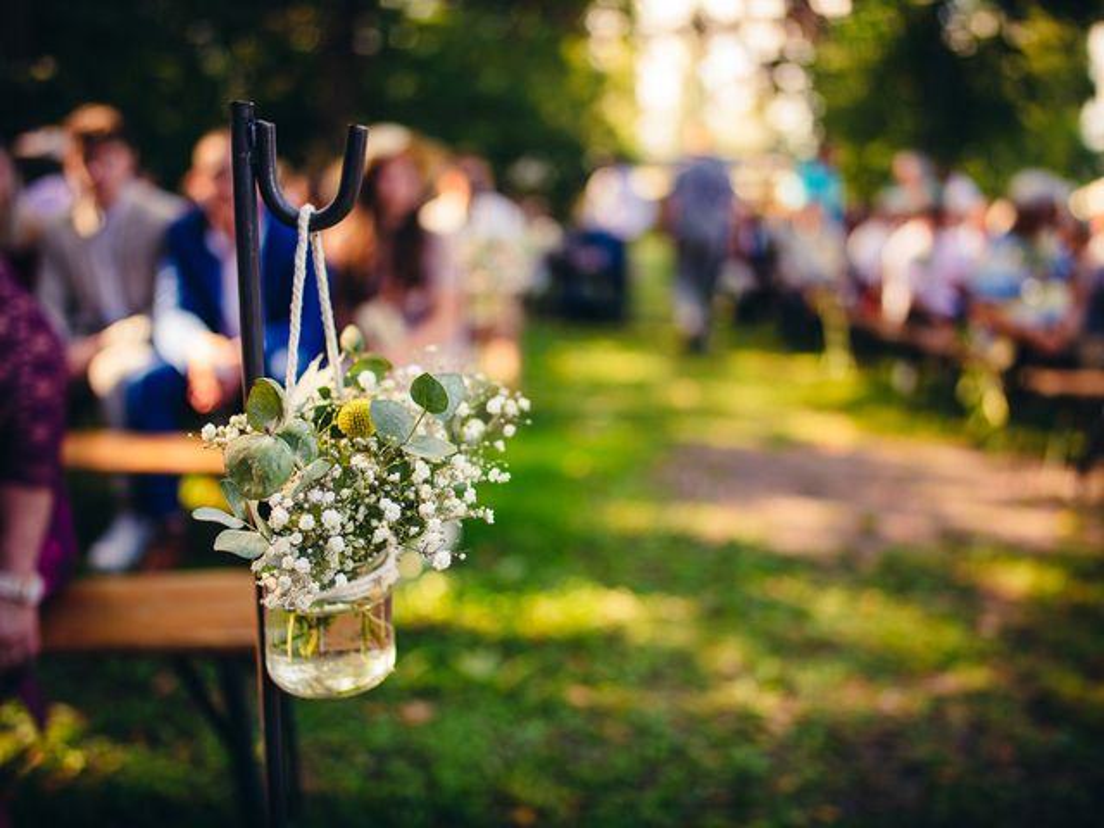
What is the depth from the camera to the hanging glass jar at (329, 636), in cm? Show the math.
Edge pixels: (393, 558), (277, 686)
Physical size across the line of sight ~ 26.3 cm
Apparent size = sqrt((393 - 277)**2 + (686 - 558)**2) = 173 px
Focal length ~ 990 px
Distance = focal length * physical size / apparent size = 990 * 26.3 / 173 = 150.5 cm
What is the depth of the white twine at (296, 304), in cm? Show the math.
Edge pixels: (311, 205), (289, 400)
Physical size across the line of sight ~ 28.5 cm
Apparent size = sqrt((311 - 289)**2 + (400 - 205)**2) = 196 px
Distance = focal length * physical size / apparent size = 990 * 28.5 / 196 = 144.0 cm
